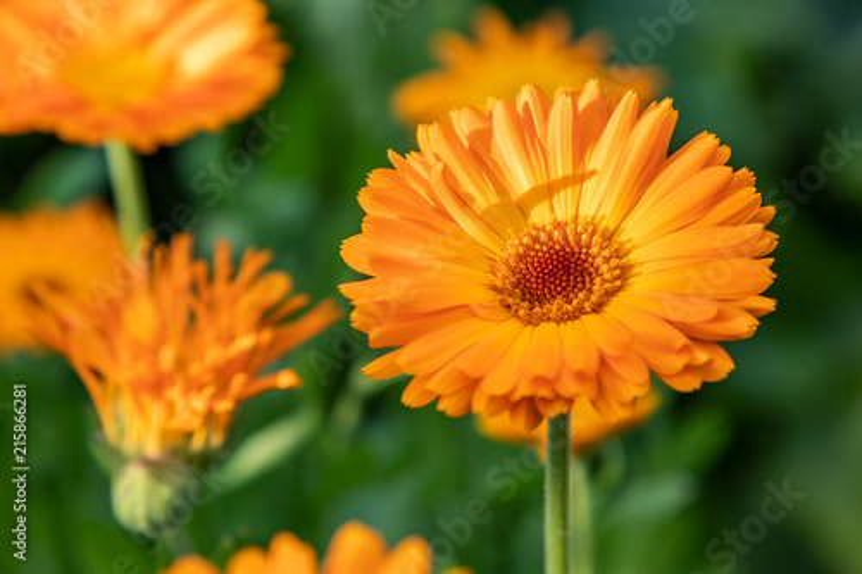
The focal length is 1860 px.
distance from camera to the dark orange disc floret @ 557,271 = 26.4 cm
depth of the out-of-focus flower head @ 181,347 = 28.4 cm
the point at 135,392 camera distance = 28.3 cm
